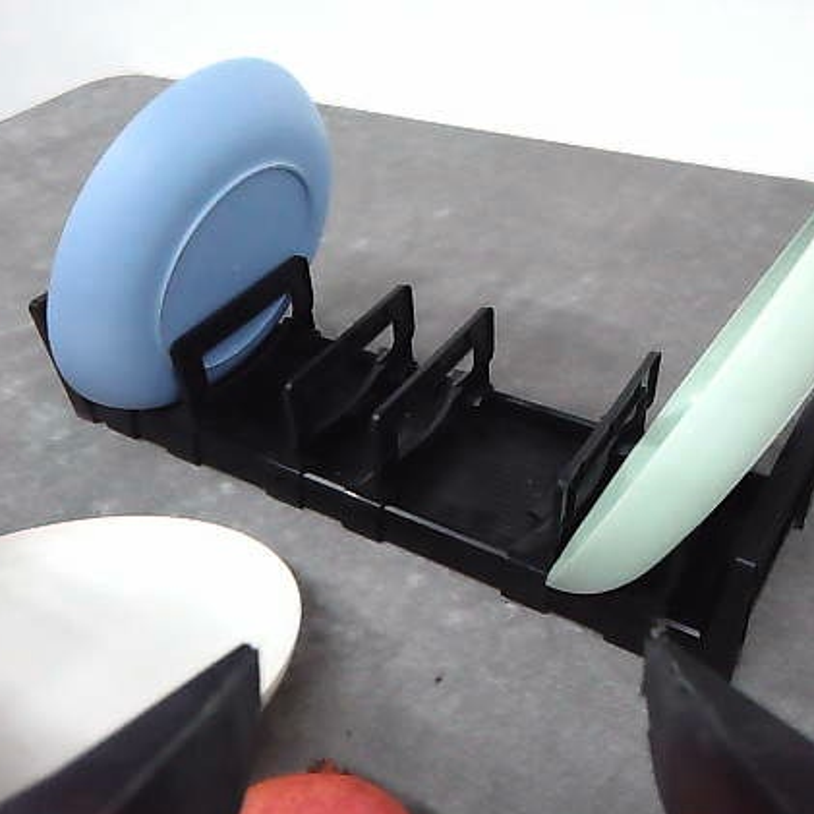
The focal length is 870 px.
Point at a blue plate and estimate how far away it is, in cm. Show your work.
Position in the image: (207, 192)
Edges: (57, 360), (308, 98)
Span in pixels = sqrt((308 - 57)^2 + (360 - 98)^2) = 363 px
Physical span ≈ 17.8 cm
Depth = focal length * physical span / span in pixels = 870 * 17.8 / 363 = 42.7 cm
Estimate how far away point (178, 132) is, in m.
0.371
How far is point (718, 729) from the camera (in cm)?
9.7
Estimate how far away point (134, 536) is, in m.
0.425
